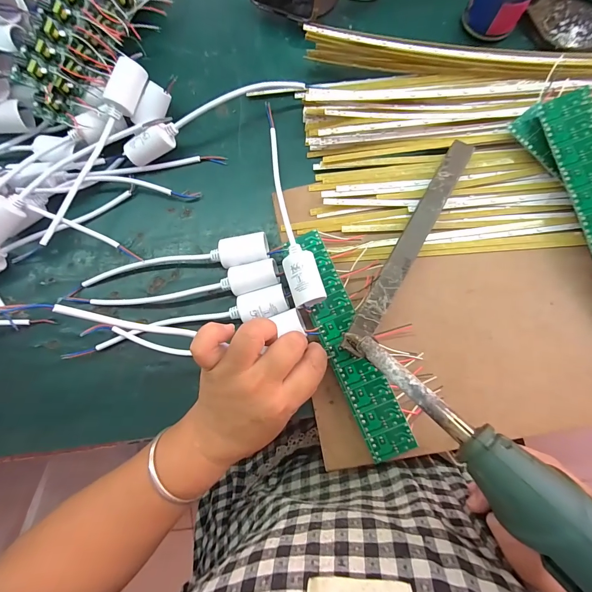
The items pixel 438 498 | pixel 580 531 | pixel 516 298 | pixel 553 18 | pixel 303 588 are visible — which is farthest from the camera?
pixel 553 18

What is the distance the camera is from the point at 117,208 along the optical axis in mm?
338

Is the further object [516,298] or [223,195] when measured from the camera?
[223,195]

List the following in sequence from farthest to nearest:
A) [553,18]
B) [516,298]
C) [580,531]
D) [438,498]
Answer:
[553,18] > [516,298] > [438,498] > [580,531]

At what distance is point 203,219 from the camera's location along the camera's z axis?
327 mm

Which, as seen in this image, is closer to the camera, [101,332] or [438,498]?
[438,498]

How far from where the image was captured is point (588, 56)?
1.006ft

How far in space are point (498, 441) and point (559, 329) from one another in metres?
0.17

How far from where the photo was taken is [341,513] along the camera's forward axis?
228mm

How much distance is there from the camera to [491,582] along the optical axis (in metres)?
0.18

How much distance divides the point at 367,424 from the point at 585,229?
0.814ft

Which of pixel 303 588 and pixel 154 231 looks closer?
pixel 303 588

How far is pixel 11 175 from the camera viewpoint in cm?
29.9

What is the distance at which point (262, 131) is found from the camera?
1.103ft

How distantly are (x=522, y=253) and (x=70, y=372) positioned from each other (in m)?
0.44

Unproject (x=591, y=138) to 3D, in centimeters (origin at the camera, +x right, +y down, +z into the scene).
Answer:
(24.6, -13.1, 26.9)

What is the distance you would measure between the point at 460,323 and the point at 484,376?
0.05 metres

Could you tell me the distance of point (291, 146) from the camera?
330mm

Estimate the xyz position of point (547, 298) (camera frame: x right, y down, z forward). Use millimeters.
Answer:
(224, 2, 287)

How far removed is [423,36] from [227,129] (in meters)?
0.23

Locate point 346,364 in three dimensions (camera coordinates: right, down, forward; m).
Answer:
(0.044, 0.059, 0.280)

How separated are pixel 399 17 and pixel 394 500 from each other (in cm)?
47.5

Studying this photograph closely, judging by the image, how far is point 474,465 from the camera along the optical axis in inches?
6.92
